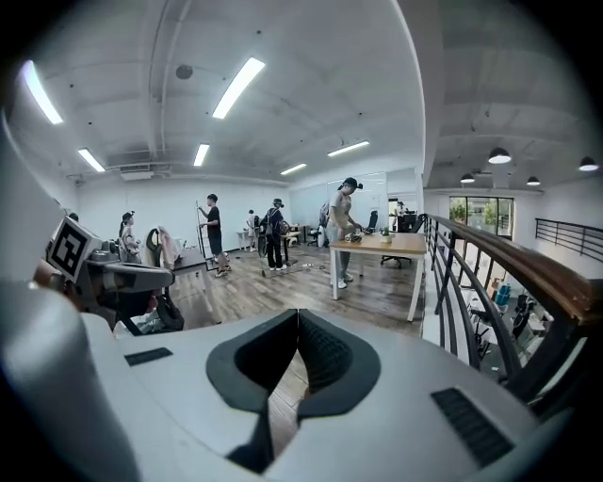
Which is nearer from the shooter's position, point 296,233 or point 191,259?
point 191,259

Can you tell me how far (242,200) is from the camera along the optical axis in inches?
209.53

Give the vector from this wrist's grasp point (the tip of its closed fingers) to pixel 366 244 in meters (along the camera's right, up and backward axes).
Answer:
(0.717, 0.000, -1.360)

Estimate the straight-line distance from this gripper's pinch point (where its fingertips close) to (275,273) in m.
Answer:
2.902

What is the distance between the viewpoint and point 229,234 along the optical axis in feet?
16.540

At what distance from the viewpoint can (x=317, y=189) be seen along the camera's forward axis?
5.560 metres

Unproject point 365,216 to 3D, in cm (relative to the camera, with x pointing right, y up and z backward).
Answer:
(211.8, 75.1, -449.3)

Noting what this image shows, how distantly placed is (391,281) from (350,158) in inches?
168.78

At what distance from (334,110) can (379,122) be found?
1.340 m

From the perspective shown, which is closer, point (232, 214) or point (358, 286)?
point (358, 286)

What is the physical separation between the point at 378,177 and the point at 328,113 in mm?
2435

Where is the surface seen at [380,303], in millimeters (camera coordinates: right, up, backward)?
(971, -795, -1546)

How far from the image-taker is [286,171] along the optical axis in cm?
513.7

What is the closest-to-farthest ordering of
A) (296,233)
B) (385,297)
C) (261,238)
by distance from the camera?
(385,297), (261,238), (296,233)

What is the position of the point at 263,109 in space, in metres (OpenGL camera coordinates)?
(-0.903, 3.074, -2.618)

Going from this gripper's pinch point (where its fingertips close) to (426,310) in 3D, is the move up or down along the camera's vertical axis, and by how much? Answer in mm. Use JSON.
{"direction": "down", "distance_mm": 704}

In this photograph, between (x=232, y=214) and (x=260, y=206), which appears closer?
(x=232, y=214)

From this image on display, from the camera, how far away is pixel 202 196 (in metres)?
4.288

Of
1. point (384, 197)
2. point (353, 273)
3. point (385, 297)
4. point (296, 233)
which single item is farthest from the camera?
point (384, 197)

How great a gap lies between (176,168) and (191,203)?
129.1 centimetres

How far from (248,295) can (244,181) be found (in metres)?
4.826

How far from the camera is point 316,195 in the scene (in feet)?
18.592

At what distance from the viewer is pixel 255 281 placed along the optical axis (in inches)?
99.60

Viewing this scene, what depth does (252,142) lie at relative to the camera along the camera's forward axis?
3.978 meters

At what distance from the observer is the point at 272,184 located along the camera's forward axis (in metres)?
6.177

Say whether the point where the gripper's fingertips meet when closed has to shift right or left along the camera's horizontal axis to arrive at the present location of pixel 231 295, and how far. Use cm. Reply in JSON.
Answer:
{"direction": "left", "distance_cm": 111.5}

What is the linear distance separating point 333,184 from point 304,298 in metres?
4.489
